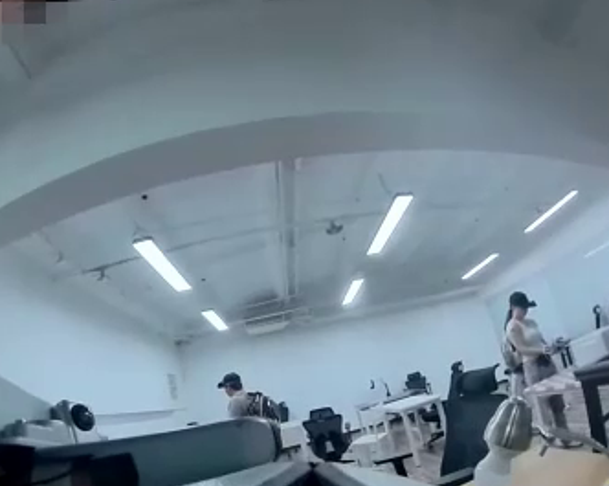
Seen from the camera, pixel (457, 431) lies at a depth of 117.2 cm.
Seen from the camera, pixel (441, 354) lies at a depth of 499.0 cm.
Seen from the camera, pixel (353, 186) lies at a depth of 365.2 cm.
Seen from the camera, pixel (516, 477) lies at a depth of 53.1 cm.
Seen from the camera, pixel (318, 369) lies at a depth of 493.6 cm.
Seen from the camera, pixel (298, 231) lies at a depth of 399.1 cm.
